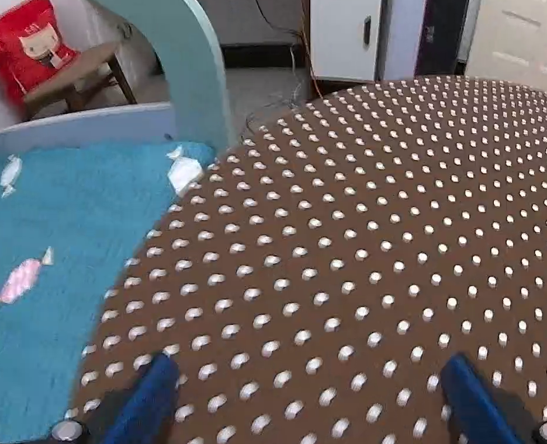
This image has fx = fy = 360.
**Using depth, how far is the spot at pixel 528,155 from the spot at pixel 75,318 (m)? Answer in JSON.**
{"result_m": 0.56}

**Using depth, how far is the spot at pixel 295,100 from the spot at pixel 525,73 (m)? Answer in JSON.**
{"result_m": 1.35}

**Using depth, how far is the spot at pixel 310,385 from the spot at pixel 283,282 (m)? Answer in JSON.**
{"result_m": 0.04}

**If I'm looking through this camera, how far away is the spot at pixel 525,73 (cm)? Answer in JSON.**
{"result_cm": 158}

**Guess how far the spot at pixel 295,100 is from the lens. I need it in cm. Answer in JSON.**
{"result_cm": 172}

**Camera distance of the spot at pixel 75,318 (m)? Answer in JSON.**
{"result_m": 0.46}

